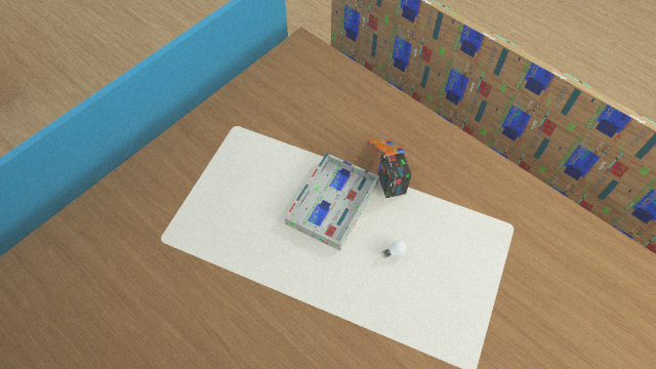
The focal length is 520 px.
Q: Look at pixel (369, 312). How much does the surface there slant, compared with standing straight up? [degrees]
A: 90
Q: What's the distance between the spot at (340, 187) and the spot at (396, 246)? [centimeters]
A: 20
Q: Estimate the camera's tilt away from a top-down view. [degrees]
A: 31
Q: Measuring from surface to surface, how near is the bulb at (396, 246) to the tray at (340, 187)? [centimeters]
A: 8
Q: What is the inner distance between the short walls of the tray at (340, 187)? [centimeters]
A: 18
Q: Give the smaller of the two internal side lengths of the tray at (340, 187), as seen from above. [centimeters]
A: 13
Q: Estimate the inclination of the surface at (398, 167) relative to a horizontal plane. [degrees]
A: 0
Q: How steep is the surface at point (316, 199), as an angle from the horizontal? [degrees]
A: 0
